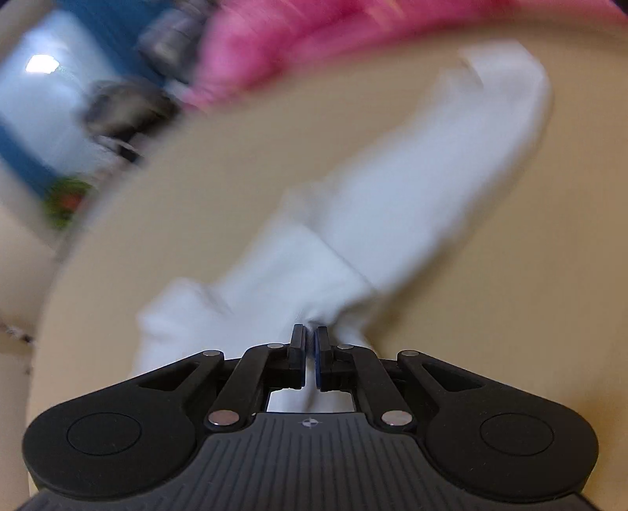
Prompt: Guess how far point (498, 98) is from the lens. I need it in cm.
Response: About 23.8 cm

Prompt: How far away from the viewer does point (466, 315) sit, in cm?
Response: About 16.6 cm

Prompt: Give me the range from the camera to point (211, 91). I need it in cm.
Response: About 77.5 cm

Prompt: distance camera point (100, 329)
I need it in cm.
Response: About 42.9 cm

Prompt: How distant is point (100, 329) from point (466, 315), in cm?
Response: About 55.5 cm

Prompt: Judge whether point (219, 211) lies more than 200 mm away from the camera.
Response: Yes

